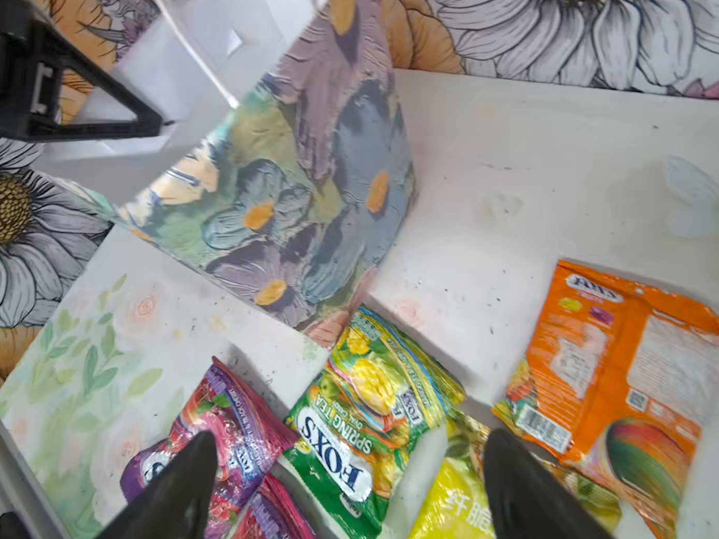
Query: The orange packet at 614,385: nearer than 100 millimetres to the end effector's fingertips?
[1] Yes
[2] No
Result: 2
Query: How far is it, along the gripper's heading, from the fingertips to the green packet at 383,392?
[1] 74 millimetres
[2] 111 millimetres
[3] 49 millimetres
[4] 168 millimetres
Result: 4
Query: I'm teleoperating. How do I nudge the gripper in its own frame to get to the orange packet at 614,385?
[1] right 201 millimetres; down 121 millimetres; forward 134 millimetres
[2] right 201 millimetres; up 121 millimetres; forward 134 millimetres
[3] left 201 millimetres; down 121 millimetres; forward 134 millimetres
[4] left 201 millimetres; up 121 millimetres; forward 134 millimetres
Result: 1
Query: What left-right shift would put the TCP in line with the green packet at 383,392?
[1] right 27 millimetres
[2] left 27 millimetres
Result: 1
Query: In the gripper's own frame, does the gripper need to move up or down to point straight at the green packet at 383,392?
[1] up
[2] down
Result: 2
